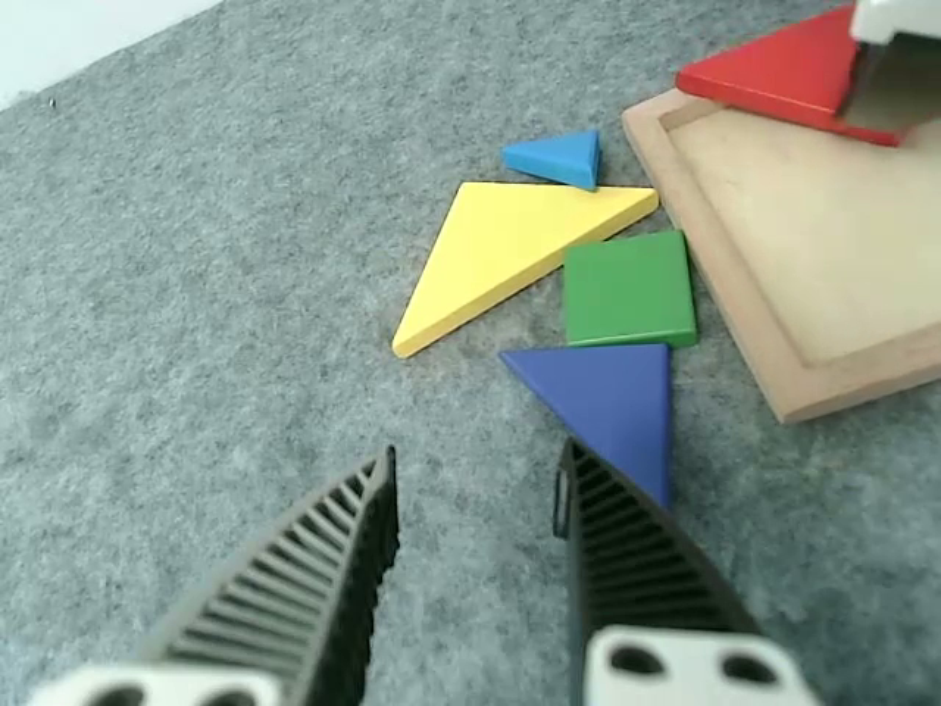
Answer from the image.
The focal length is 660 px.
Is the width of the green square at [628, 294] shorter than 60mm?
yes
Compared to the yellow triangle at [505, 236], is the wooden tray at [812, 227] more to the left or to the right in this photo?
right
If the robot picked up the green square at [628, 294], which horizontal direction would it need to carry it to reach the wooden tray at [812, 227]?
right
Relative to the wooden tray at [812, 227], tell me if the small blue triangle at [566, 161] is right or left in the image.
left
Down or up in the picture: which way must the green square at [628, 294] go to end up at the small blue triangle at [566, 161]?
up
